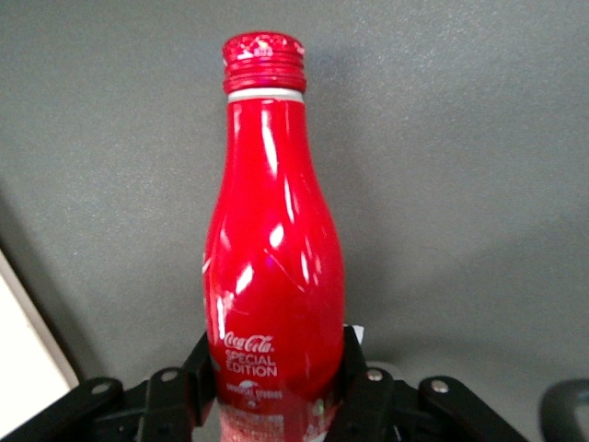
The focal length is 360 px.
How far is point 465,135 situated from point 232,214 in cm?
10.0

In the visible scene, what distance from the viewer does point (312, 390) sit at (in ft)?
0.369

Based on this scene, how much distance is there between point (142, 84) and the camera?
153 millimetres

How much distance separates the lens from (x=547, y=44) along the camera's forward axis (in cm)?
13.6

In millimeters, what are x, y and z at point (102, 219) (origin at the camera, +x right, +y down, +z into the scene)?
(-91, -1, 163)

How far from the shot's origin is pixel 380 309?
0.512ft

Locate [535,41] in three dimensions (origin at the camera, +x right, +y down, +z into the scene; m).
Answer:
(0.092, -0.070, 0.136)

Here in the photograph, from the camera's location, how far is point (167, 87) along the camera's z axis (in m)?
0.152

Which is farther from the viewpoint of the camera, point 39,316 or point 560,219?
point 39,316

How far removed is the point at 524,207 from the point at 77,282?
0.666 feet

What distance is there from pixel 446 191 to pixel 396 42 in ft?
0.209

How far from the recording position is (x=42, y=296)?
6.75 inches

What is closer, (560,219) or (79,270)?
(560,219)

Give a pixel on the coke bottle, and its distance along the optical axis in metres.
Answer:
(273, 277), 0.103 metres

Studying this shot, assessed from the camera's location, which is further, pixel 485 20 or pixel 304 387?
pixel 485 20

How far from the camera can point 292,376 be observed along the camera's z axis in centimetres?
10.9

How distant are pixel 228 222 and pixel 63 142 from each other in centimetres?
10.7

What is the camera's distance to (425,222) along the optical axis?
149mm
